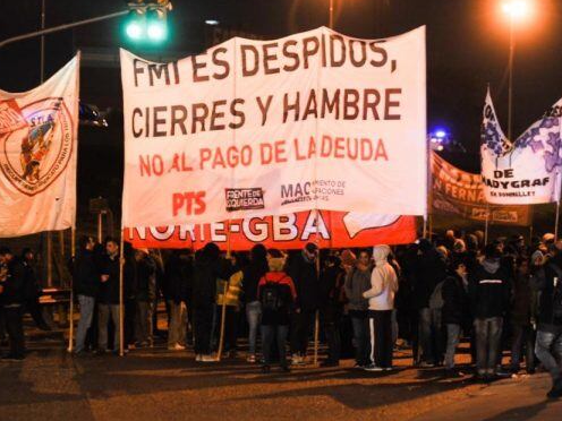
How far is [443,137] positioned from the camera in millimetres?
68773

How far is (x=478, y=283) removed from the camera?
48.2 feet

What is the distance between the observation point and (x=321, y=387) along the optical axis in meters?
14.0

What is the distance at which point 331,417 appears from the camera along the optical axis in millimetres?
11733

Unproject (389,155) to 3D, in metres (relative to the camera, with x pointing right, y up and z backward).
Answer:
(1.56, 0.80, -15.83)

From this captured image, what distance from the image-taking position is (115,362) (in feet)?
53.5

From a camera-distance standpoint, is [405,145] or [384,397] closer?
[384,397]

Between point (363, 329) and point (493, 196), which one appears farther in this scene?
point (493, 196)

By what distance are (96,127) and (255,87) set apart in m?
34.3

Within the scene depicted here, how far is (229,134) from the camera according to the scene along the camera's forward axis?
1649 cm

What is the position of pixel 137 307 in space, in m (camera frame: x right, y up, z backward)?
(-2.49, -1.69, -18.92)

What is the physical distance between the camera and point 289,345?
18.4 meters

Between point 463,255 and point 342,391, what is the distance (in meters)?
4.57

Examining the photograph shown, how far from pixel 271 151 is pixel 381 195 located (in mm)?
1765

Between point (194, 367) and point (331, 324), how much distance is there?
88.5 inches

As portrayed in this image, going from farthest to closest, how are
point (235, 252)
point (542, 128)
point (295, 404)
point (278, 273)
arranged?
point (542, 128) → point (235, 252) → point (278, 273) → point (295, 404)

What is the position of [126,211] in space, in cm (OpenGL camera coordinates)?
(-244, -1, -1709)

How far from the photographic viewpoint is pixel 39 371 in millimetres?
14982

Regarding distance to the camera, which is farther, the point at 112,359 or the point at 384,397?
the point at 112,359

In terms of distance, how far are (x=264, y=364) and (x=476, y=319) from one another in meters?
3.04

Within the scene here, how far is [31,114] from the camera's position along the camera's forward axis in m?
17.9

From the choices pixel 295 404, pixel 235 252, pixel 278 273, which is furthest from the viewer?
pixel 235 252

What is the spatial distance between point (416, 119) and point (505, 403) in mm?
5096
